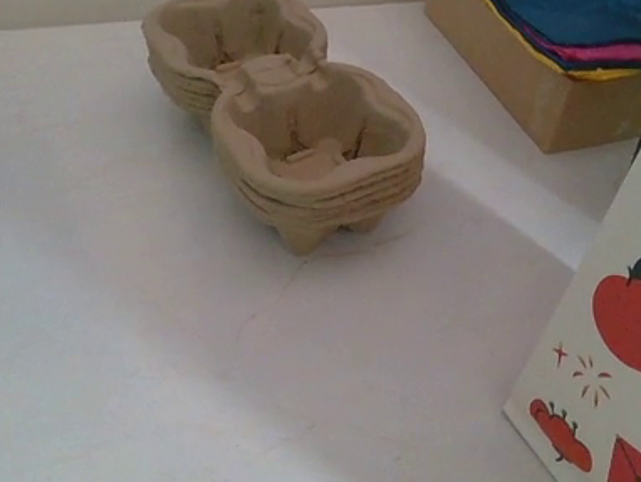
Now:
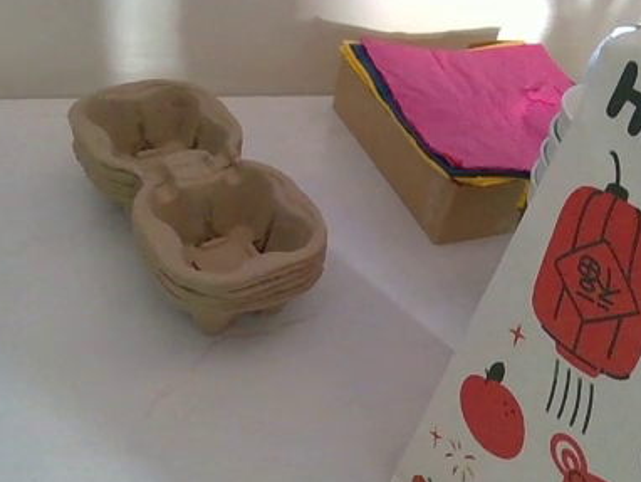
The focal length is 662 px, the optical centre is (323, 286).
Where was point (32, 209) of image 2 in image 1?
[111, 132]
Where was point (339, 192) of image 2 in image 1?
[435, 101]
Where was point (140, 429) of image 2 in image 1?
[227, 352]
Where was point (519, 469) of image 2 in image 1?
out of view
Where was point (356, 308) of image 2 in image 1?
[458, 223]
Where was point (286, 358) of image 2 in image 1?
[382, 278]
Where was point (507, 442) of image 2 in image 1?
out of view
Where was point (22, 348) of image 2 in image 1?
[105, 271]
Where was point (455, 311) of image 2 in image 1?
[571, 225]
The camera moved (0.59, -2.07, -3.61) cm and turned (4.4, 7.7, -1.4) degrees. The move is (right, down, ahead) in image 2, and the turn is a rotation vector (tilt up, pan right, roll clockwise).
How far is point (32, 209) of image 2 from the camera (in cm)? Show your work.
In image 1: (111, 132)
Lens distortion: small
Without the rotation = (111, 132) rotated by (-4.4, -7.7, 1.4) degrees = (16, 172)
Parallax in y = 172 − 209 = -37 px
Pixels from centre = 172 − 286 = -114 px
Depth = (focal length × move down − pixels from centre × move ahead) ÷ parallax = (662 × (-2.07) − (-114) × (-3.61)) ÷ (-37) = (-1370.34 − 411.54) ÷ (-37) = -1781.88 ÷ (-37) = 48.2 cm
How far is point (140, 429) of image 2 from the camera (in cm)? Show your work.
In image 1: (227, 352)
Lens distortion: small
Without the rotation = (227, 352) rotated by (-4.4, -7.7, 1.4) degrees = (130, 403)
Parallax in y = 403 − 429 = -26 px
Pixels from centre = 403 − 286 = 117 px
Depth = (focal length × move down − pixels from centre × move ahead) ÷ parallax = (662 × (-2.07) − 117 × (-3.61)) ÷ (-26) = (-1370.34 − (-422.37)) ÷ (-26) = -947.97 ÷ (-26) = 36.5 cm
